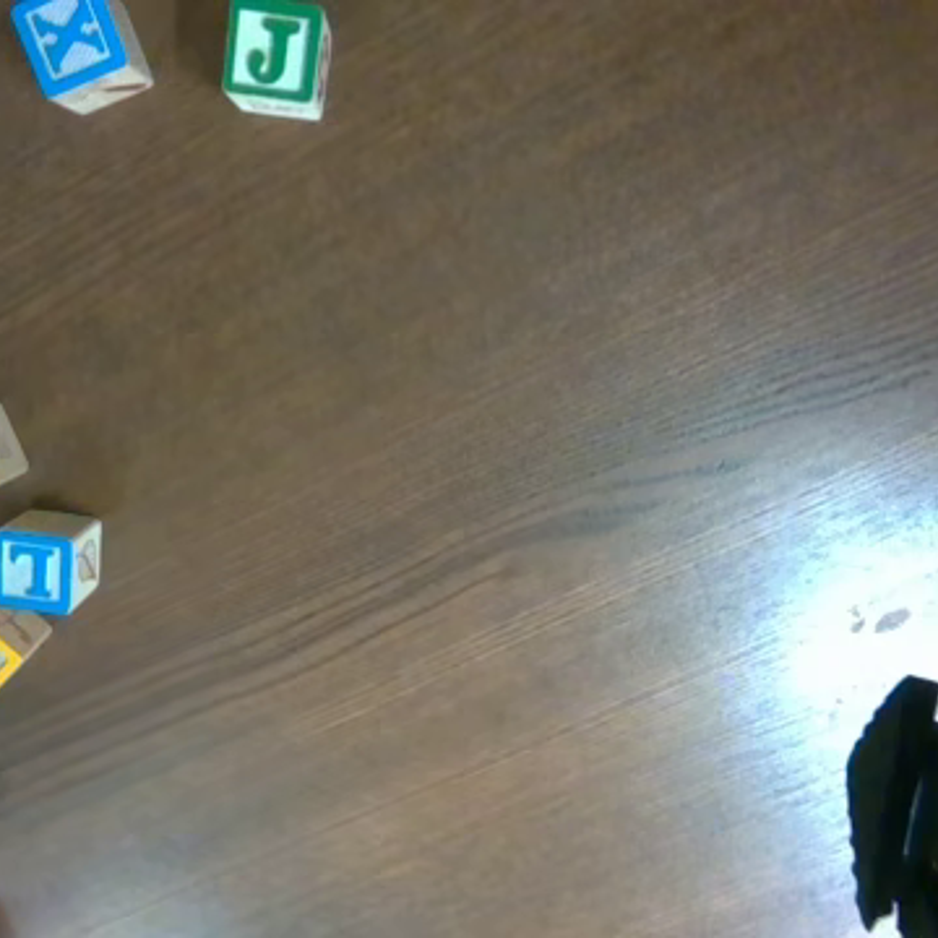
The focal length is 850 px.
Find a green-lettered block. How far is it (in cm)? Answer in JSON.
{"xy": [280, 53], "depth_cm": 27.5}
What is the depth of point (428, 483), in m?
0.334
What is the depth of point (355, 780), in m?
0.363
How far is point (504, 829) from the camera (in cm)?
36.5
